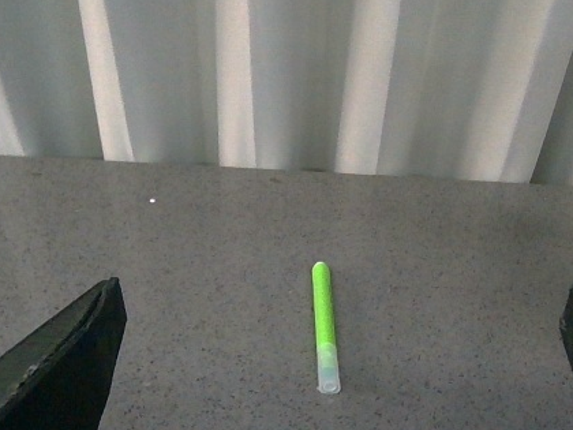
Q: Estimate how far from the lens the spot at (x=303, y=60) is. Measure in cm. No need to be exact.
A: It's 62 cm away.
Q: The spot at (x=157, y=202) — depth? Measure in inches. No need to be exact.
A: Roughly 24 in.
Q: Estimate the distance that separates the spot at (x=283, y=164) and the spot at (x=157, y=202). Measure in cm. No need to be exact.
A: About 17 cm apart.
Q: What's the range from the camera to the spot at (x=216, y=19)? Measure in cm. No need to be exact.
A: That's 58 cm.
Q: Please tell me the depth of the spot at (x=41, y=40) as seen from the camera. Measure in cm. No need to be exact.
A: The spot at (x=41, y=40) sits about 62 cm away.
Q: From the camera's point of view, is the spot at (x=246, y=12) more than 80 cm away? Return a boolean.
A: False
